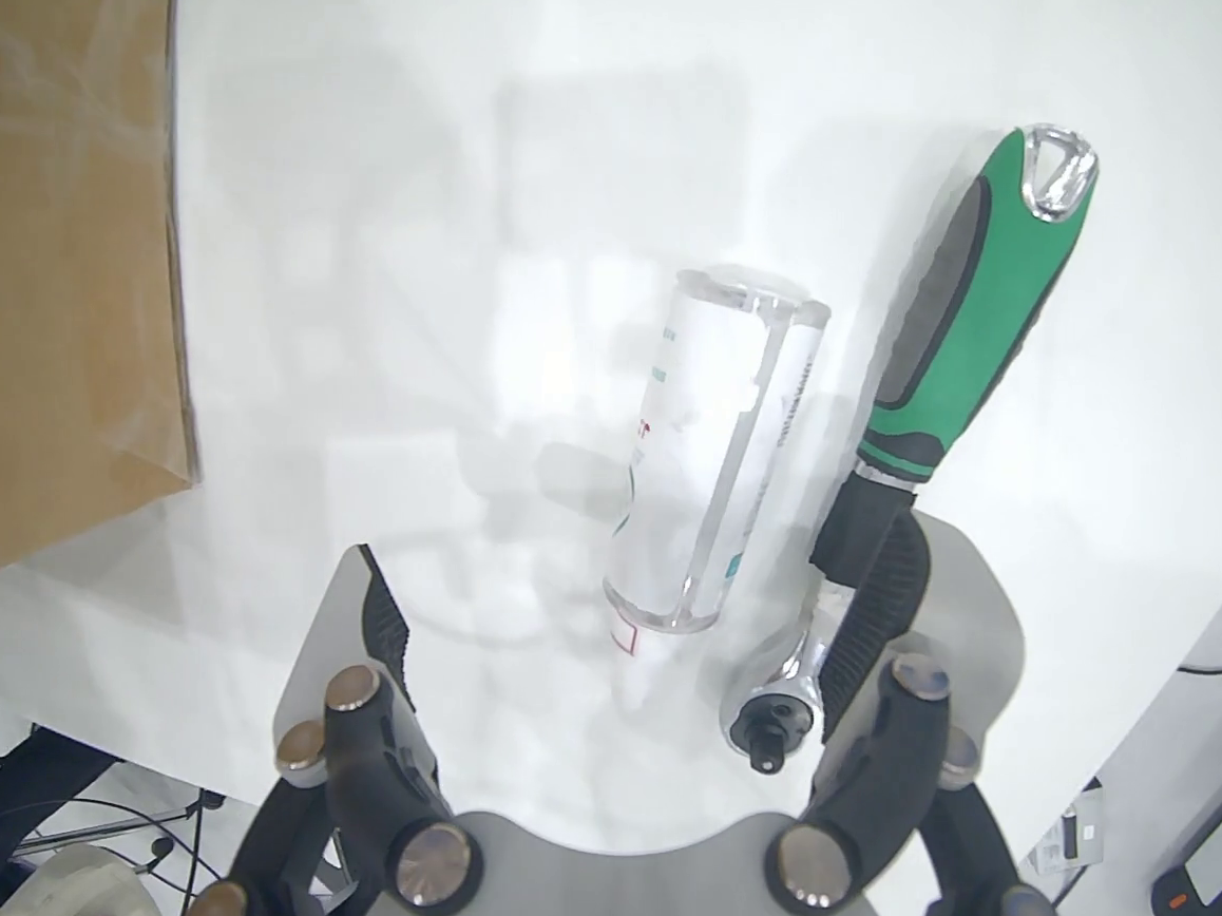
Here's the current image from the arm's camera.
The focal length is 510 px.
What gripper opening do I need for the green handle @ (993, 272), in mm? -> approx. 27 mm
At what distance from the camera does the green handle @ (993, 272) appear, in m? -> approx. 0.112 m
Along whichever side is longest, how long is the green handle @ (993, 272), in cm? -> approx. 8.8 cm
